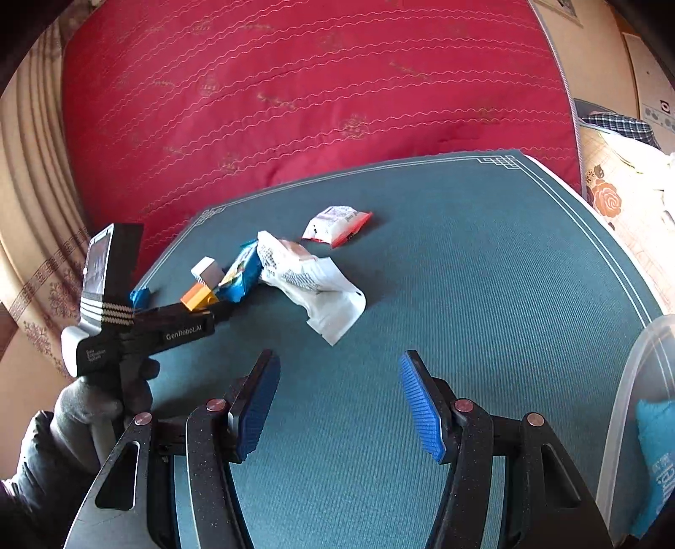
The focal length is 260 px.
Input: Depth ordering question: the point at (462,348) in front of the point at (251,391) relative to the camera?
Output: nope
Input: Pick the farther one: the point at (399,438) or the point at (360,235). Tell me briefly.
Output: That would be the point at (360,235).
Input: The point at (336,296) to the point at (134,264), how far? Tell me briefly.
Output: The distance is about 169 mm.
